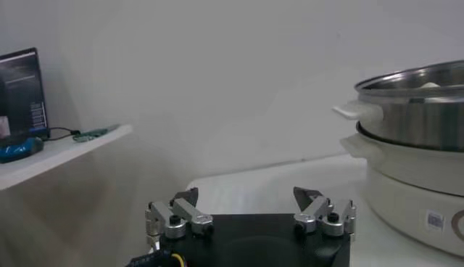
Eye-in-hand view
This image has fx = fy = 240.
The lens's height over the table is 275 mm.
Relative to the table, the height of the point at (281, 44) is 332 mm.
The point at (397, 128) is 169 mm above the table.
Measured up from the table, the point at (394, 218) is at 24 mm.
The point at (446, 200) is 82 mm above the table.
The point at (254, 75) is 267 mm above the table.
